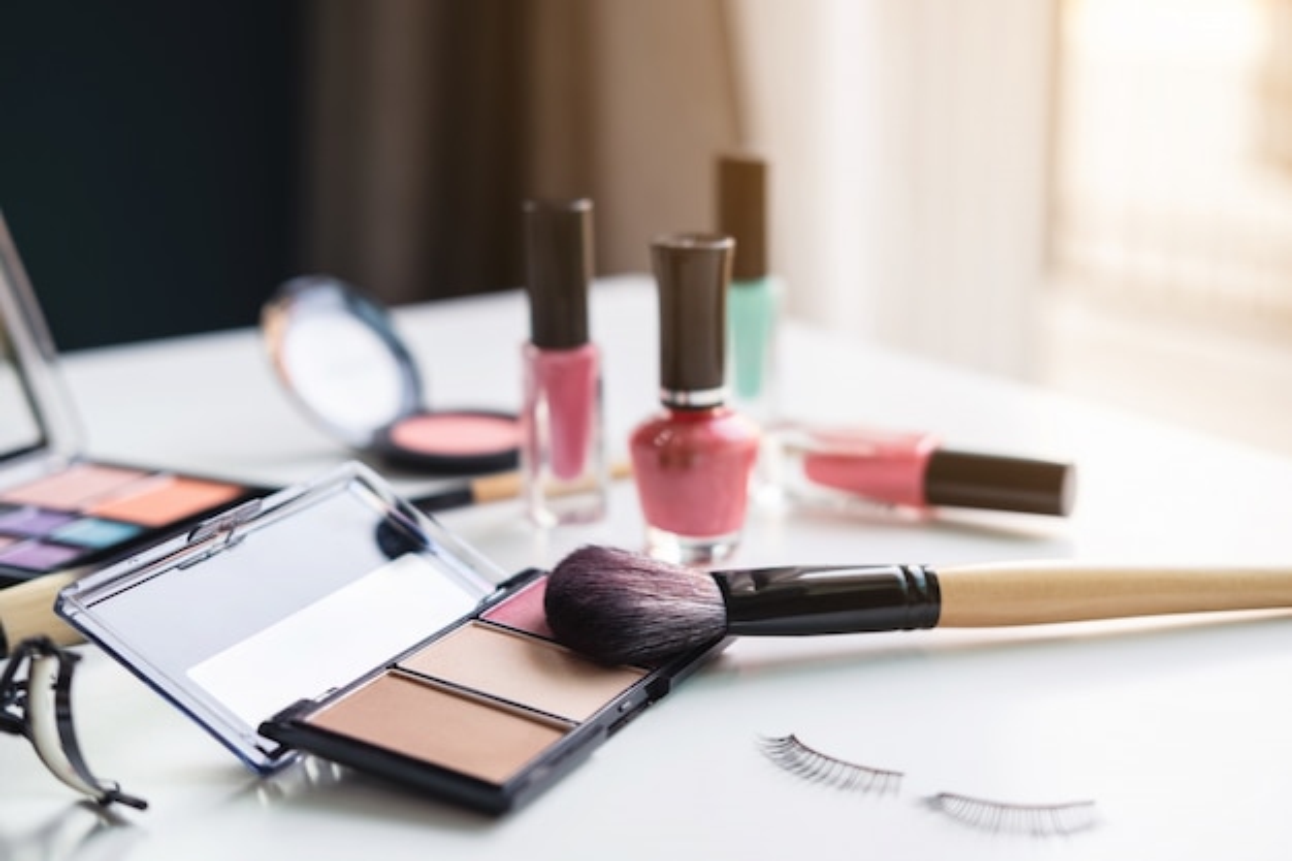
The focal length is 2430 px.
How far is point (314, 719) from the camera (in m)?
0.47
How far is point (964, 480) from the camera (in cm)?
59.9
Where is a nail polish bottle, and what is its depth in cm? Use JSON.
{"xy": [692, 411], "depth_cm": 56.0}
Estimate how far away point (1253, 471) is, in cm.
63.2
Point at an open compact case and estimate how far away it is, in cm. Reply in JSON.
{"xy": [360, 643], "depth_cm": 50.4}
